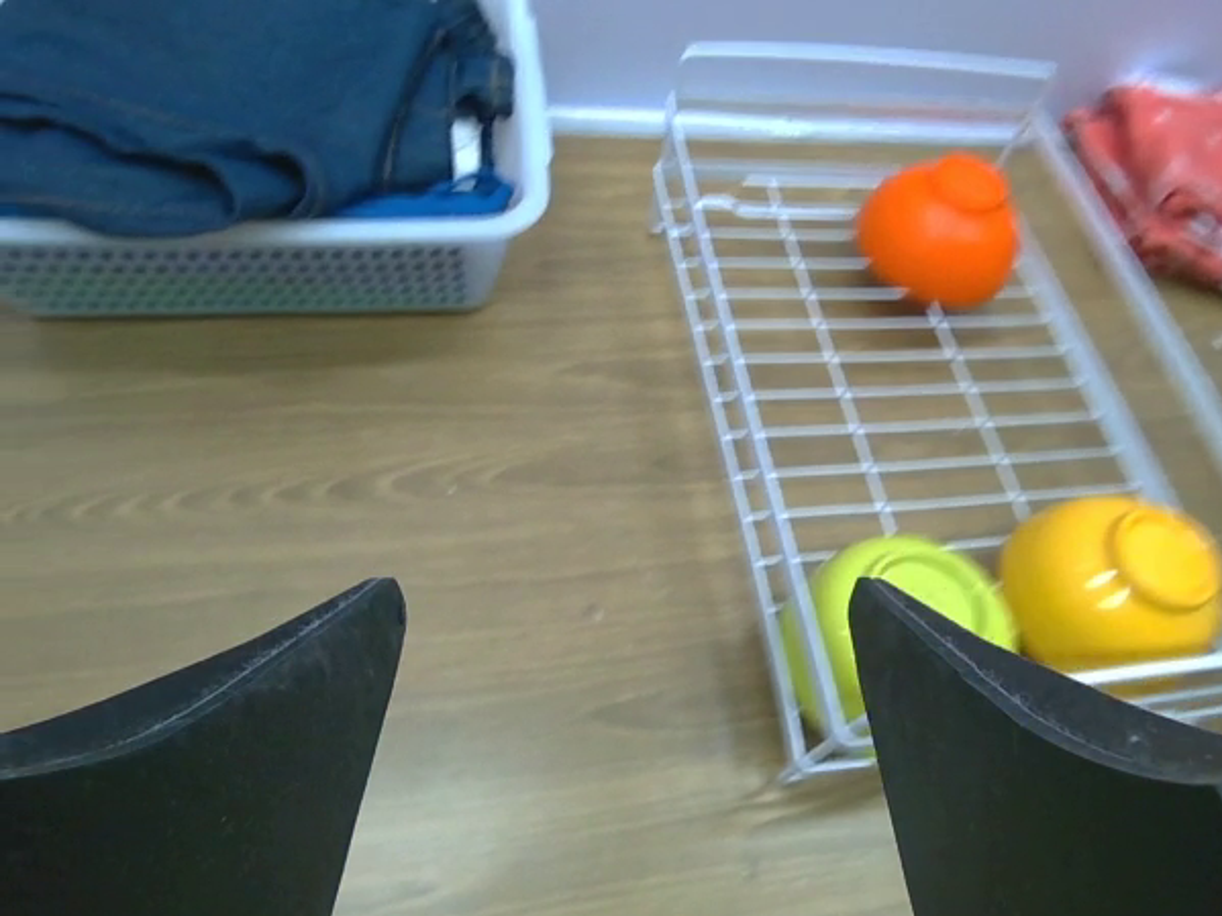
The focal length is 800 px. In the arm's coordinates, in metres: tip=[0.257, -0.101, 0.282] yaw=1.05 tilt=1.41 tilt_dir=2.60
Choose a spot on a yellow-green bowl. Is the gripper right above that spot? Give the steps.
Yellow-green bowl: pixel (919, 566)
Spot straight below the gripper: (569, 824)
Offset right in the picture ≈ 0.152 m
Offset up in the picture ≈ 0.100 m
Picture right, in the arm's axes = (cos(yaw), sin(yaw)) = (cos(1.05), sin(1.05)) = (0.498, 0.867)
Picture up, in the arm's axes = (-sin(yaw), cos(yaw)) = (-0.867, 0.498)
Move = offset right × picture right + offset up × picture up = 0.152 × (0.498, 0.867) + 0.100 × (-0.867, 0.498) = (-0.011, 0.182) m
Target = tip + move = (0.257, -0.101) + (-0.011, 0.182) = (0.246, 0.081) m
Length of the move = √((-0.011)² + 0.182²) = 0.182 m
Lined up (within 0.02 m)? 0.182 ≥ 0.02, so no
